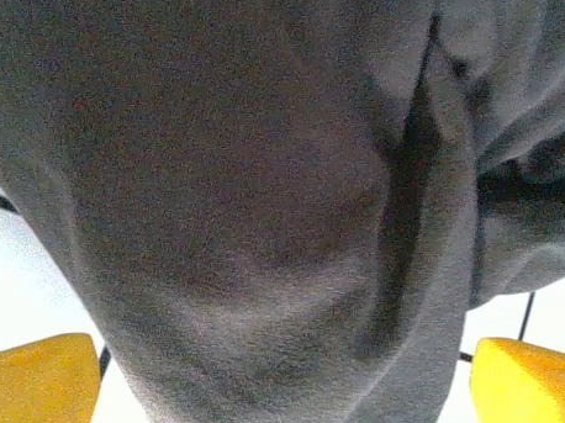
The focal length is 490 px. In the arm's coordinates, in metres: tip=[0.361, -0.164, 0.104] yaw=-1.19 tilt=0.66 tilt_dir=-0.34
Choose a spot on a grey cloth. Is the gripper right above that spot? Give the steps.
Grey cloth: at (246, 185)
Where the gripper would land: (209, 308)
Offset right in the image: about 0.012 m
Offset up in the image: about 0.034 m
Image right, in the arm's axes = (cos(yaw), sin(yaw)) = (cos(-1.19), sin(-1.19)) = (0.372, -0.928)
Image up, in the arm's axes = (-sin(yaw), cos(yaw)) = (0.928, 0.372)
Move = offset right * image right + offset up * image up = 0.012 * (0.372, -0.928) + 0.034 * (0.928, 0.372) = (0.036, 0.002) m
Target = tip + move = (0.361, -0.164) + (0.036, 0.002) = (0.397, -0.162) m
Distance to move = sqrt(0.036^2 + 0.002^2) = 0.036 m
Lined up (within 0.02 m)? 0.036 >= 0.02, so no
